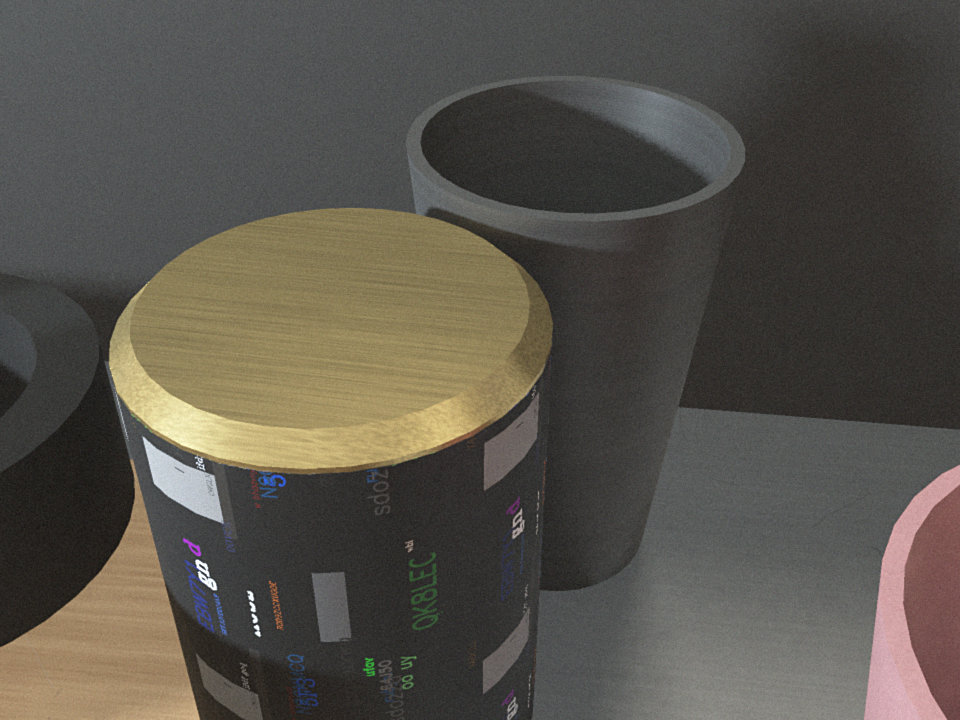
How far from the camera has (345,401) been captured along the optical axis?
0.156 metres

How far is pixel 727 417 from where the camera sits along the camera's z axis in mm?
327

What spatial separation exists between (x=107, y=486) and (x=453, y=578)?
0.136 m

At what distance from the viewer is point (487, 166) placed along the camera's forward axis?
254mm

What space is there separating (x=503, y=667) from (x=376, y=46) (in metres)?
0.401

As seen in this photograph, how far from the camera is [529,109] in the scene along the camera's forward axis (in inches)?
9.91

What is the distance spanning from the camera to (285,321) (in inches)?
6.81

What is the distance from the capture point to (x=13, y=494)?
240mm

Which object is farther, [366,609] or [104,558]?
[104,558]

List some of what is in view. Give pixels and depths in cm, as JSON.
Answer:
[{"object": "cup", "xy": [593, 273], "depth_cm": 20.3}]

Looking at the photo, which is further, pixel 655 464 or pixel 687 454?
pixel 687 454

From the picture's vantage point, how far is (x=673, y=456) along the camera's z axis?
31.2 centimetres

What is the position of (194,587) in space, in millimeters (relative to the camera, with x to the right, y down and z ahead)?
(-48, 38, 177)

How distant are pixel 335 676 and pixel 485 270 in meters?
0.074

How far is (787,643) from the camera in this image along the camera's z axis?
10.13 inches

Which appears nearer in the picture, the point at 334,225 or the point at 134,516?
the point at 334,225

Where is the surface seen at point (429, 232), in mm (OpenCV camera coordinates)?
(-9, -24, 197)

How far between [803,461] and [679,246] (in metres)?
0.130
